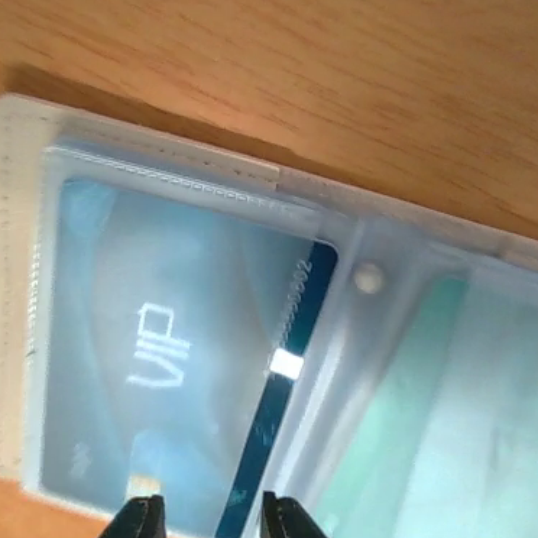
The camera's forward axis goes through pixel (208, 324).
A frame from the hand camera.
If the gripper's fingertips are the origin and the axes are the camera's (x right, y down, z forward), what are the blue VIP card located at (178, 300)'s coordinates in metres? (-0.007, -0.039, 0.019)
